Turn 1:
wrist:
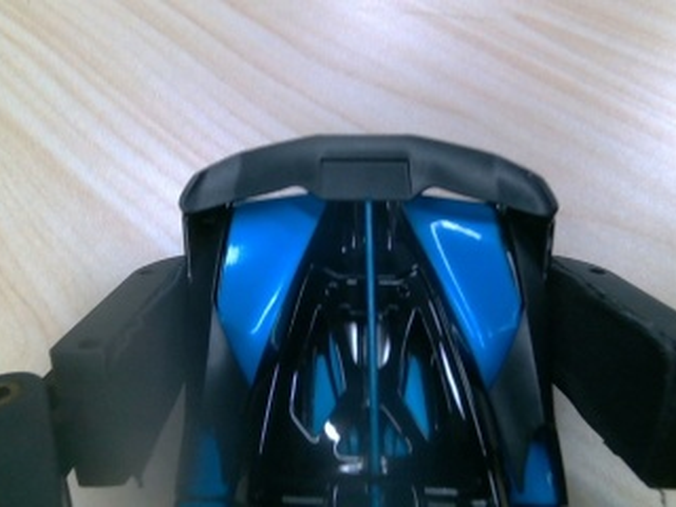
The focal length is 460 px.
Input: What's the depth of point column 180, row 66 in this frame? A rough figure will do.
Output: I'd estimate 14 centimeters.
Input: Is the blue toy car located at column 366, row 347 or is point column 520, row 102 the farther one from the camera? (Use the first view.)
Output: point column 520, row 102
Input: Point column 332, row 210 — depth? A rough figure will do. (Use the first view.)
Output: The camera is 8 centimeters from point column 332, row 210.
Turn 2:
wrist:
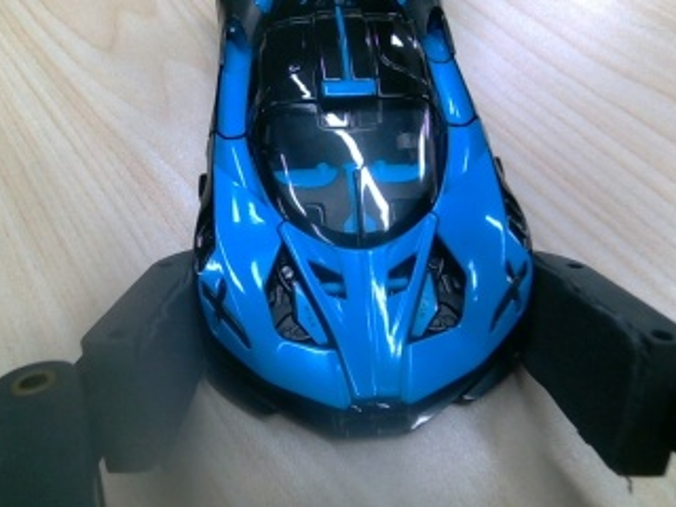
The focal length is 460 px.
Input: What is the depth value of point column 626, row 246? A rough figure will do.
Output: 12 centimeters or so.
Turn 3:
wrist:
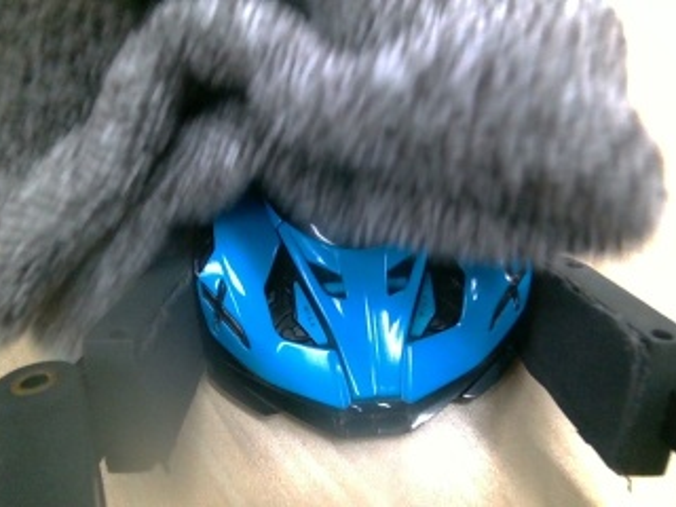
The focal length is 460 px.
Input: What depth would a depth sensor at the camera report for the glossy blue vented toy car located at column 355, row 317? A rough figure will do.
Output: About 8 centimeters from the camera.
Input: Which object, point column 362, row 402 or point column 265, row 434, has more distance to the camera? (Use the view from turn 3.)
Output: That's point column 265, row 434.
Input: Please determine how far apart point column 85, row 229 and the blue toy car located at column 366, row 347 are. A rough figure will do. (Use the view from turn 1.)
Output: Around 9 centimeters, point to point.
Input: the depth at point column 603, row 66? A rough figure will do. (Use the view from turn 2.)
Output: The camera is 16 centimeters from point column 603, row 66.
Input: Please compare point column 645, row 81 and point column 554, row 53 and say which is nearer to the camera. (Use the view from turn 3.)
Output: Point column 554, row 53 sits closer.
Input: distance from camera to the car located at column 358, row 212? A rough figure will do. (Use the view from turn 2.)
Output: Looks like 8 centimeters.
